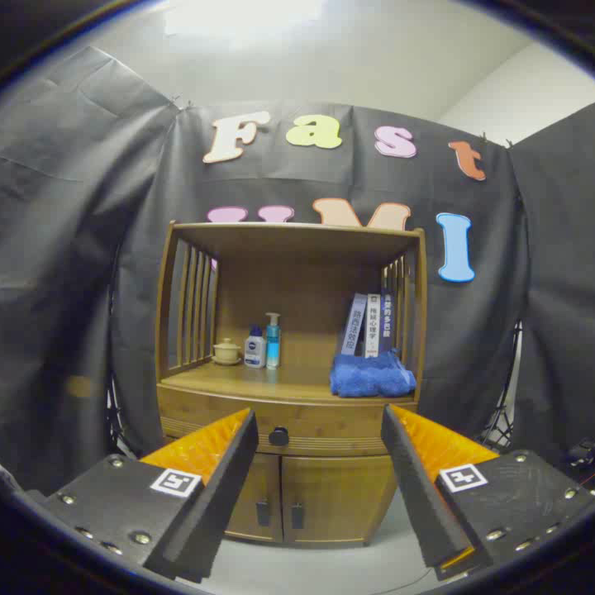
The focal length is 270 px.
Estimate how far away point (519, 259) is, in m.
1.002
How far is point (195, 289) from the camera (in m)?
0.707
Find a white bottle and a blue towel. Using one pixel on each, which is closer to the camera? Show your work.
White bottle: pixel (254, 344), depth ≈ 77.2 cm
Blue towel: pixel (364, 377), depth ≈ 51.2 cm
Compare the depths: 51.2 < 77.2
Answer: blue towel
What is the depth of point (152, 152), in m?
0.722
